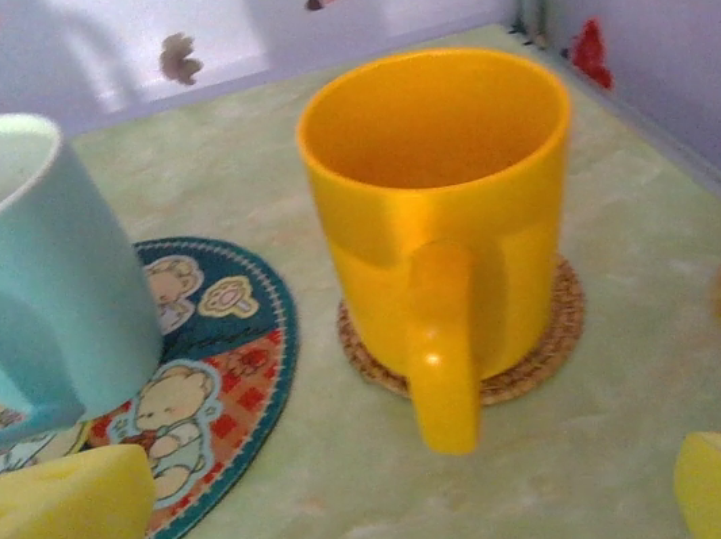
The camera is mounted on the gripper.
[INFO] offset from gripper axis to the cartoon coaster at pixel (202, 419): Left: 8.2 centimeters, down: 7.5 centimeters
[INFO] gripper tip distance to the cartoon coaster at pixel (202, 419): 14.6 centimeters
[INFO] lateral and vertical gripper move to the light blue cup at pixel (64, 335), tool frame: Left: 11.8 centimeters, down: 2.7 centimeters
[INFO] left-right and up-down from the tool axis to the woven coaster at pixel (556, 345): Right: 6.0 centimeters, down: 4.8 centimeters
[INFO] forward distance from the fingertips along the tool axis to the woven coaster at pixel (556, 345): 10.8 centimeters
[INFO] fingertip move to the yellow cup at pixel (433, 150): Right: 1.0 centimeters, up: 2.6 centimeters, forward: 12.9 centimeters
